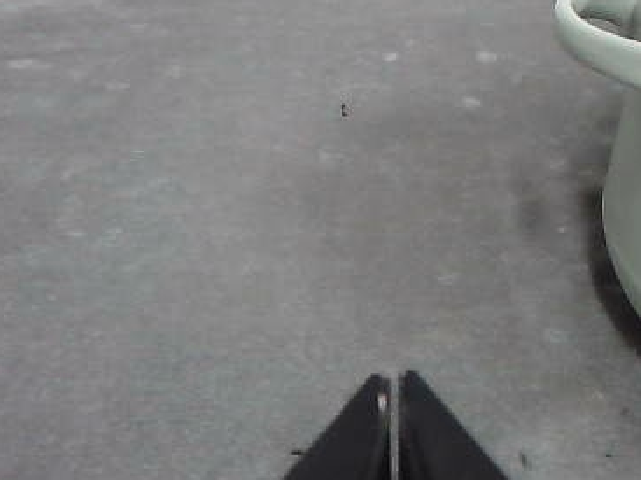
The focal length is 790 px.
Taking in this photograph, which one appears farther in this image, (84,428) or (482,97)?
(482,97)

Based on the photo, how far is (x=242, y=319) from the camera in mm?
321

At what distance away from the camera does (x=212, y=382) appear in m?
0.293

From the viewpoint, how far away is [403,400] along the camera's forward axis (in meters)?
0.108

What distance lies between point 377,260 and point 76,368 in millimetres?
127

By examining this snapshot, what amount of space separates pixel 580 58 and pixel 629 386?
122 mm

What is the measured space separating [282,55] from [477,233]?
0.237 metres

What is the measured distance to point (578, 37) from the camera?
23.1 centimetres

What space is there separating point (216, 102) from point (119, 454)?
0.263 metres

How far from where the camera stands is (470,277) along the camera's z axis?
336 millimetres

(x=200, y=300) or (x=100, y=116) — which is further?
(x=100, y=116)

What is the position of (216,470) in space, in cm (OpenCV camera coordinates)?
(-3.3, 7.3, 26.2)

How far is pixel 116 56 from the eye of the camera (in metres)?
0.543

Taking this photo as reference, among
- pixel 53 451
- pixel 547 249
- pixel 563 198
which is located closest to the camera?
pixel 53 451

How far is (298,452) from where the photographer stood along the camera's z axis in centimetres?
26.6

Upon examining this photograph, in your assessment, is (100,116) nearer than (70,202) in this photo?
No

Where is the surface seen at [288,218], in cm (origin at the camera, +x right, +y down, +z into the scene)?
(-1.5, -1.0, 37.9)

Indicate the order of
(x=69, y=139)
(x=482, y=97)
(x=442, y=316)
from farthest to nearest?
(x=482, y=97)
(x=69, y=139)
(x=442, y=316)

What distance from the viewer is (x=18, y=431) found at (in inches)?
11.04

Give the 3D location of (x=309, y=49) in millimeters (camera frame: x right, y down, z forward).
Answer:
(-8, -131, 548)

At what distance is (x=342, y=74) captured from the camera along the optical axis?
20.17 inches

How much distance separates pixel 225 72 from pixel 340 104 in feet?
0.290

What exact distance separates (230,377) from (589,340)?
5.37 inches
